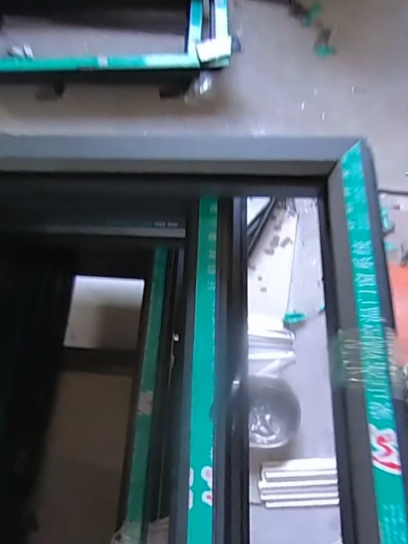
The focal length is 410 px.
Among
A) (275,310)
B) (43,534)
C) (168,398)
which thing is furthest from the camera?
(275,310)

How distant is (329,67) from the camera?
5.122ft

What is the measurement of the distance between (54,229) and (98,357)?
60.2 centimetres

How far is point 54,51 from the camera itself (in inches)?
66.46

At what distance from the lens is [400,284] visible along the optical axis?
1256 mm

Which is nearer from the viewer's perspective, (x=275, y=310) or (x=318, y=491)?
(x=318, y=491)

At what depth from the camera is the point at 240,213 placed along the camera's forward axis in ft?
1.818

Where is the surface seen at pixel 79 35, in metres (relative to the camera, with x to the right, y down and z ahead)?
(-0.517, -0.981, 1.677)

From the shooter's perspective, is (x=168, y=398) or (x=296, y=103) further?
(x=296, y=103)

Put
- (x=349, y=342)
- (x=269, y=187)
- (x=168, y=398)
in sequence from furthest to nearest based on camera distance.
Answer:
1. (x=168, y=398)
2. (x=269, y=187)
3. (x=349, y=342)

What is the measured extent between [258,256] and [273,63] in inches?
30.02

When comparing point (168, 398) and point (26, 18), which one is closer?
point (168, 398)

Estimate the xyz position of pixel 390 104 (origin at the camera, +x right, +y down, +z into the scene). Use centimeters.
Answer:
(68.8, -62.1, 149.7)

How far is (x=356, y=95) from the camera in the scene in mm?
1524

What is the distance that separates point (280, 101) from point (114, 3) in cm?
79.0

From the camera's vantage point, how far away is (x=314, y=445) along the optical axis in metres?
1.117

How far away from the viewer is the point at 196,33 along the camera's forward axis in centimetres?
163.9

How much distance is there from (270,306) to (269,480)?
0.460 m

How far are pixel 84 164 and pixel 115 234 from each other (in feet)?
0.687

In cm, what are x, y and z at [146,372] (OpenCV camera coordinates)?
(-8.4, 14.5, 61.2)

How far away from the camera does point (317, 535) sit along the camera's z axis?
3.453 ft

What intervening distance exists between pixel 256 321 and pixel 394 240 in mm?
514

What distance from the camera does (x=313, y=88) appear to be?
153.2 centimetres
